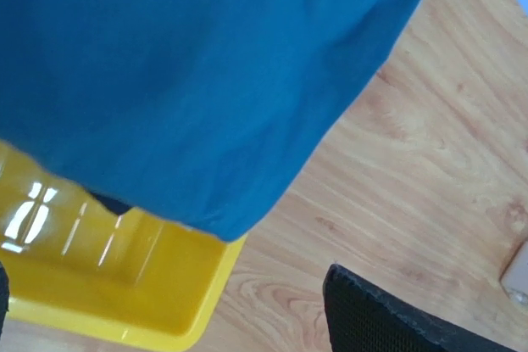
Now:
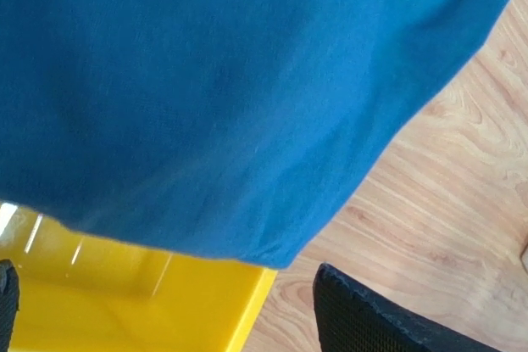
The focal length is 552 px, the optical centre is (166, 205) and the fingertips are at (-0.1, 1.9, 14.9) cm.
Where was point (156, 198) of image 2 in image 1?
[111, 153]
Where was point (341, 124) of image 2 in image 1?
[272, 119]
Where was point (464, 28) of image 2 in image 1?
[369, 45]
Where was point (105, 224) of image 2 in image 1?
[69, 166]
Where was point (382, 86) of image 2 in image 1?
[309, 93]
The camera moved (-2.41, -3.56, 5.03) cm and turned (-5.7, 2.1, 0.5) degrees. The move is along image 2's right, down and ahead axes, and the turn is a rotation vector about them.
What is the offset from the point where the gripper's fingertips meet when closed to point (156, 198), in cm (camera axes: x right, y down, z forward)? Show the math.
Same point in image 1: (111, 153)
Lens distortion: small
Corrected for the turn = (111, 153) rotated by (5.7, -2.1, -0.5) degrees = (89, 97)
Parallax in y = 97 - 198 = -101 px
Pixels from centre = 97 - 205 = -108 px
Depth = (focal length × move down - pixels from centre × move ahead) / parallax = (552 × (-3.56) - (-108) × 5.03) / (-101) = (-1965.12 - (-543.24)) / (-101) = -1421.88 / (-101) = 14.1 cm
Right of the camera = (x - centre x) × depth / focal length = (156 - 166) × 14.1 / 552 = -0.3 cm
Down from the camera = (y - centre y) × depth / focal length = (198 - 205) × 14.1 / 552 = -0.2 cm
From the fingertips = (right, down, depth) - fingertips = (-0.3, -0.2, 14.1) - (-0.1, 1.9, 14.9) = (-0.2, -2.1, -0.8) cm
Between the fingers? no
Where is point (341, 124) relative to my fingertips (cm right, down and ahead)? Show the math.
Same point in image 1: (272, 119)
Lens distortion: small
Corrected for the turn = (272, 119) rotated by (5.7, -2.1, -0.5) degrees = (252, 62)
Parallax in x = 252 - 341 = -89 px
Pixels from centre = 252 - 166 = 86 px
Depth = (focal length × move right - pixels from centre × move ahead) / parallax = (552 × (-2.41) - 86 × 5.03) / (-89) = (-1330.32 - 432.58) / (-89) = -1762.9 / (-89) = 19.8 cm
Right of the camera = (x - centre x) × depth / focal length = (341 - 166) × 19.8 / 552 = 6.3 cm
Down from the camera = (y - centre y) × depth / focal length = (124 - 205) × 19.8 / 552 = -2.9 cm
From the fingertips = (right, down, depth) - fingertips = (6.3, -2.9, 19.8) - (-0.1, 1.9, 14.9) = (6.4, -4.8, 4.9) cm
Between the fingers? no
